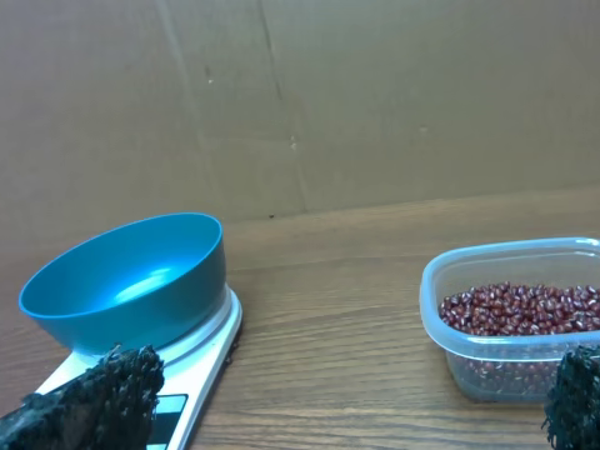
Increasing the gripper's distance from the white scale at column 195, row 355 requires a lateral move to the right.
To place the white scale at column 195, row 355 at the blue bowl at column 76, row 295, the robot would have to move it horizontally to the left in the image.
